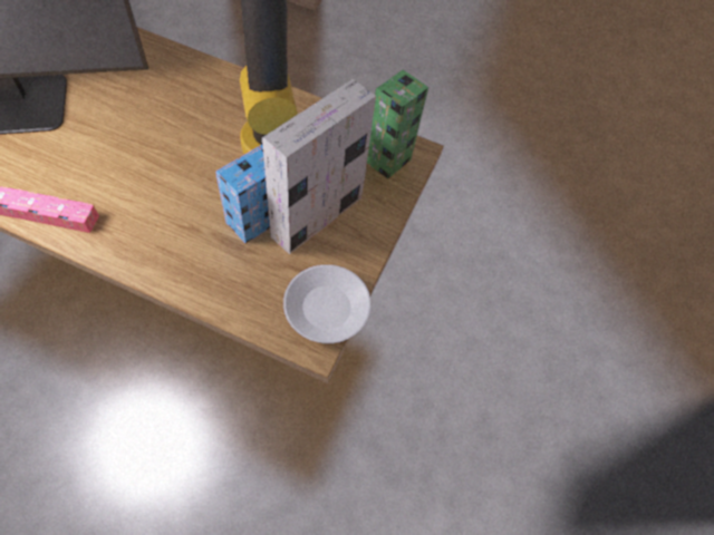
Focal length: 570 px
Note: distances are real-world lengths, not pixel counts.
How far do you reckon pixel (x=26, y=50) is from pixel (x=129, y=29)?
~20.8cm
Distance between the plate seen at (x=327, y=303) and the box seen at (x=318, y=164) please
~26.0cm
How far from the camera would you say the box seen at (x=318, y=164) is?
~95.5cm
